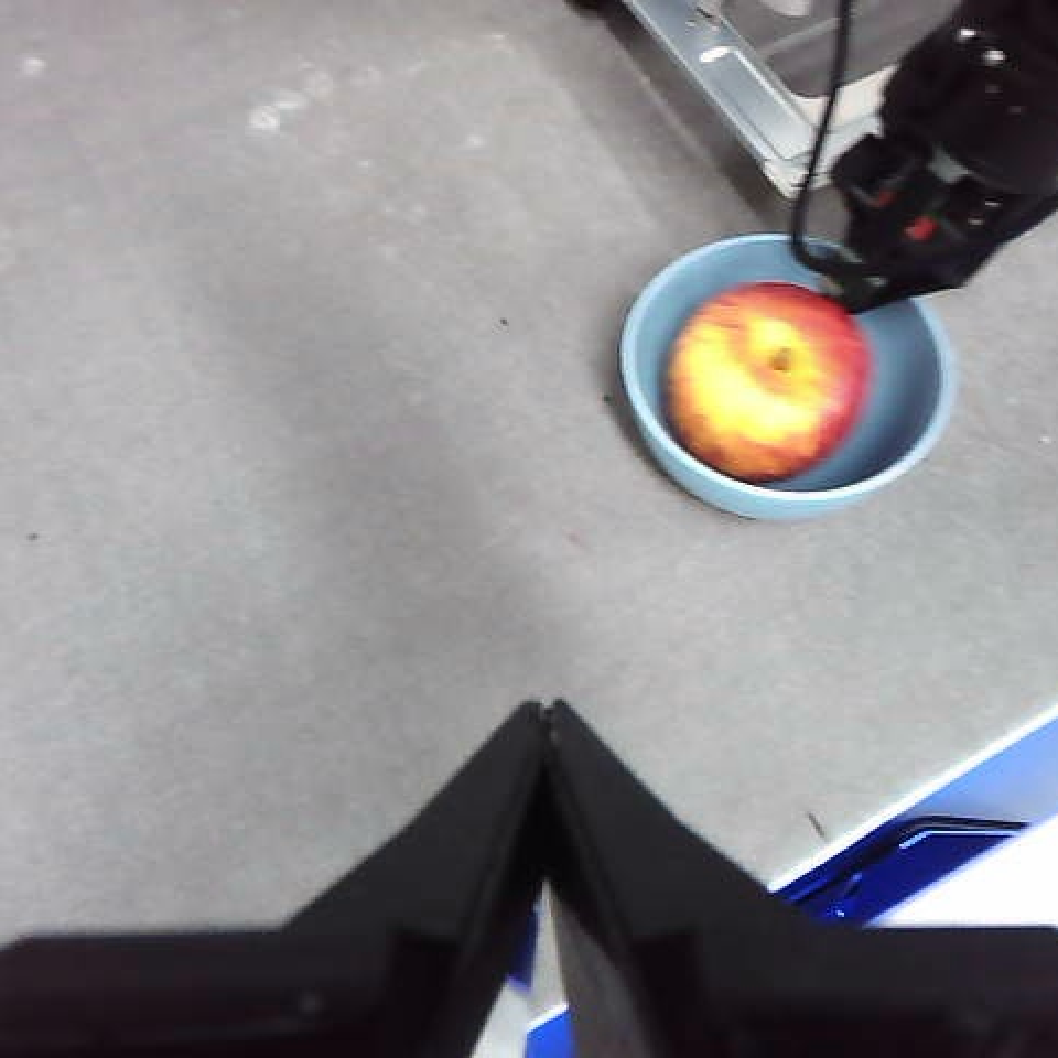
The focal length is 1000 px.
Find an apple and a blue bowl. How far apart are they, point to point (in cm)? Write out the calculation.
Apple: pixel (770, 364), depth ≈ 36.6 cm
Blue bowl: pixel (907, 408), depth ≈ 38.3 cm
Difference in the image plane ≈ 5.7 cm
Depth difference = 38.3 - 36.6 = 1.7 cm
Total distance = √(difference in the image plane² + depth difference²) = √(5.7² + 1.7²) = 5.9 cm
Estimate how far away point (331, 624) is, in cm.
39.8
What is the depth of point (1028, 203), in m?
0.333
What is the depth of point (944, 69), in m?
0.320
